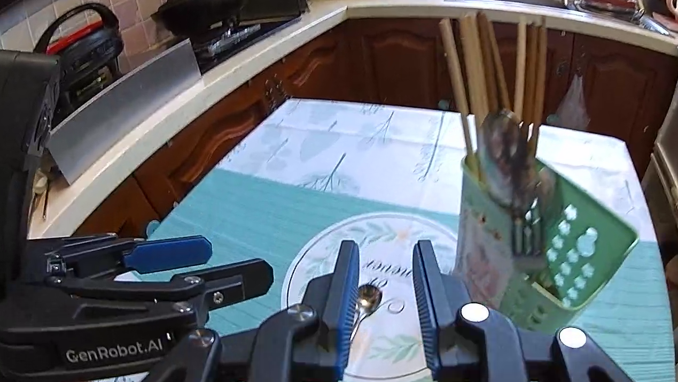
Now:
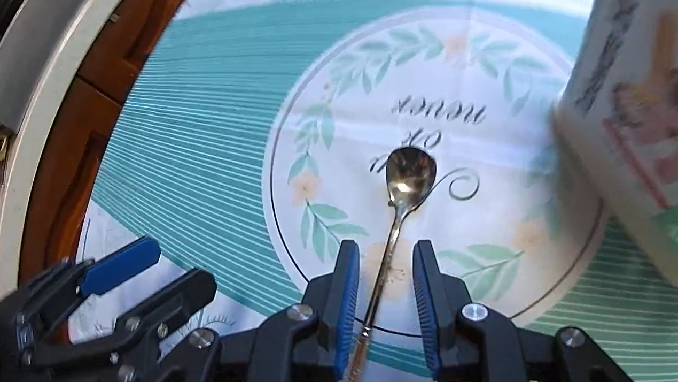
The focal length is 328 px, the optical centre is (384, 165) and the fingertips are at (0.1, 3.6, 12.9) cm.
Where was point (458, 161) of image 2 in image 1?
[394, 294]
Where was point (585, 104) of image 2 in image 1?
[460, 266]
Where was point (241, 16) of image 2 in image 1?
[272, 186]
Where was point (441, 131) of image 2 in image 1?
[387, 279]
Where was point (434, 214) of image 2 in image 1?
[379, 318]
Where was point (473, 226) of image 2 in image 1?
[398, 326]
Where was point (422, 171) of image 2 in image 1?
[375, 296]
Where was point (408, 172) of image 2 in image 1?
[367, 296]
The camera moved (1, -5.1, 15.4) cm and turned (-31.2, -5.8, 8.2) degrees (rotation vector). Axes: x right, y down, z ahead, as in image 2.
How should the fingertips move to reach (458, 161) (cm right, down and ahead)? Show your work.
In image 1: (394, 294)
Lens distortion: too large to triangulate
Depth ~ 16.8 cm
Right of the camera = (x - centre x) * depth / focal length = (458 - 384) * 16.8 / 328 = 3.8 cm
Down from the camera = (y - centre y) * depth / focal length = (161 - 165) * 16.8 / 328 = -0.2 cm
Offset = (right, down, depth) - fingertips = (3.8, -0.2, 16.8) - (0.1, 3.6, 12.9) = (3.7, -3.8, 3.9) cm
If I closed now, would that point be between the fingertips? no
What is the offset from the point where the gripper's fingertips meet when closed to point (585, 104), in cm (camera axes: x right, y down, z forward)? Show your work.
In image 1: (460, 266)
Lens distortion: too large to triangulate
Depth ~ 12.8 cm
Right of the camera ~ 9.2 cm
Down from the camera ~ -2.8 cm
Offset = (right, down, depth) - fingertips = (9.2, -2.8, 12.8) - (0.1, 3.6, 12.9) = (9.1, -6.4, -0.1) cm
If I closed now, would that point be between the fingertips? no
